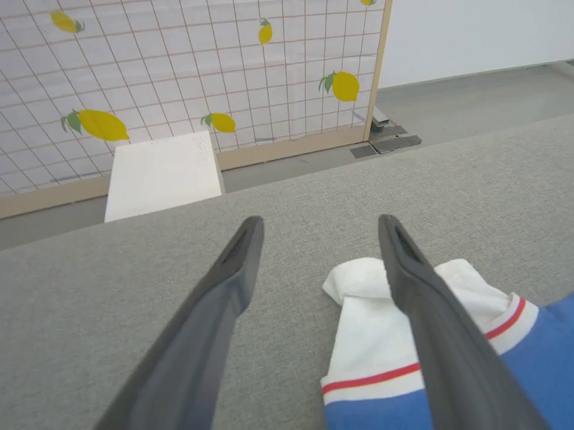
**Question:** camera to the point at (512, 83) longer than camera to the point at (338, 343)? Reply YES or NO.
**Answer:** YES.

**Question:** Determine whether the point at (466, 235) is positioned farther from the camera than the point at (283, 317). Reply YES or NO.
**Answer:** YES.

**Question:** How far is the point at (36, 396) from me, looking through this camera? (in cm)
**Answer:** About 19.2 cm.

**Question:** Distance of the point at (399, 122) from the lens? (in cm)
**Answer:** About 92.5 cm.

**Question:** Find the depth of the point at (118, 305). (in cm)
**Answer:** About 22.8 cm.

**Question:** How far does the point at (36, 396) sit from the point at (399, 122)? (in cm)
**Answer:** About 99.2 cm.

**Question:** Quick check: how far is the point at (118, 305) from the point at (338, 343)? (in cm)
**Answer:** About 16.3 cm.

